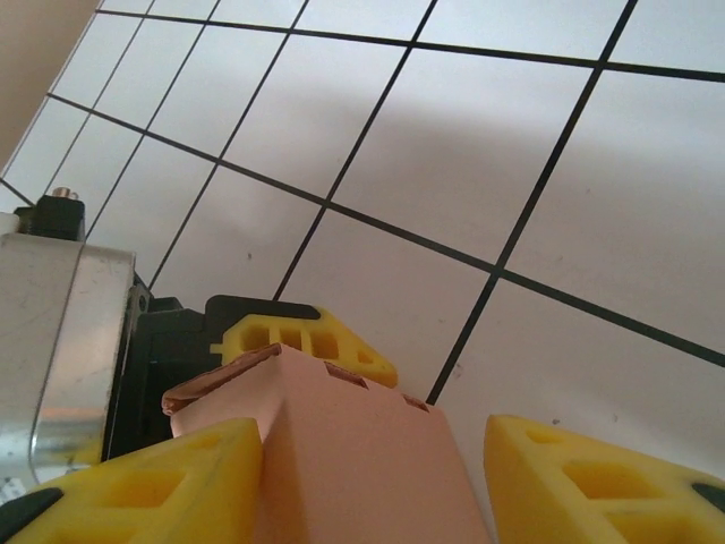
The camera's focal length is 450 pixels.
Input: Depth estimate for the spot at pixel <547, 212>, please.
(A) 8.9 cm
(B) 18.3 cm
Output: B
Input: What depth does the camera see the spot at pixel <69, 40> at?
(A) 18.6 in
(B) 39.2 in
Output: A
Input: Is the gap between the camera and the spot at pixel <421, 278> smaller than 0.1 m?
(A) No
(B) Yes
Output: A
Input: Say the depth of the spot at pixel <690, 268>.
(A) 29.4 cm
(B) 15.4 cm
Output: B
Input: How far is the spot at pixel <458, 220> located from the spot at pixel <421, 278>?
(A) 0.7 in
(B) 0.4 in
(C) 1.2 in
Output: C
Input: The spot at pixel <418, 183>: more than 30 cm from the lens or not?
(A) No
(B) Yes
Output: A
